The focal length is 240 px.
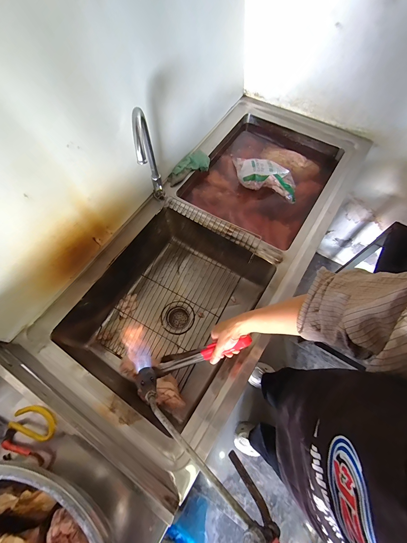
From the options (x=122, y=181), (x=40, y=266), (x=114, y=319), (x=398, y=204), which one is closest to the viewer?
(x=40, y=266)

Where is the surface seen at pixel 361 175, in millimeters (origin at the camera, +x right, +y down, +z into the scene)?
(688, -416, 1054)

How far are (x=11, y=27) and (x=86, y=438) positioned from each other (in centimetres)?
71.2

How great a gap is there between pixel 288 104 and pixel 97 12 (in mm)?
752

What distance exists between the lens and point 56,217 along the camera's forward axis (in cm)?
55.3

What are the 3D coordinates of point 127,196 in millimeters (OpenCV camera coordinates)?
(-217, -215, 695)

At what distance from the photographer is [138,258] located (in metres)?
0.834

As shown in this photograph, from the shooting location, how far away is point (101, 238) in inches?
27.45

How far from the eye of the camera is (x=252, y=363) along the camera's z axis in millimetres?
575

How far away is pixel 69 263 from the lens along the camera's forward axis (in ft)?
2.119

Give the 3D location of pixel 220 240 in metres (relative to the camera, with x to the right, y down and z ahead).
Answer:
(0.051, -0.095, 0.756)

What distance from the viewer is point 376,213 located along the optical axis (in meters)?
1.216

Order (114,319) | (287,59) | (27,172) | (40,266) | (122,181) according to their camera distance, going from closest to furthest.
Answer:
1. (27,172)
2. (40,266)
3. (122,181)
4. (114,319)
5. (287,59)

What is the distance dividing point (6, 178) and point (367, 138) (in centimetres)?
117.3

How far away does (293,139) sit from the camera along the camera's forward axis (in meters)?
0.978

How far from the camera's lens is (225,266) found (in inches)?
34.69

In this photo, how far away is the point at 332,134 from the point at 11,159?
3.492ft

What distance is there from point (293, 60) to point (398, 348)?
1.142 meters

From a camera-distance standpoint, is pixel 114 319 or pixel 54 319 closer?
pixel 54 319

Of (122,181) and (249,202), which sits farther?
(249,202)

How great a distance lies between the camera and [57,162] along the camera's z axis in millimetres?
496

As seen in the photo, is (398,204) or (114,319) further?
(398,204)

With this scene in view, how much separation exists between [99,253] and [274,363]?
1.046 meters
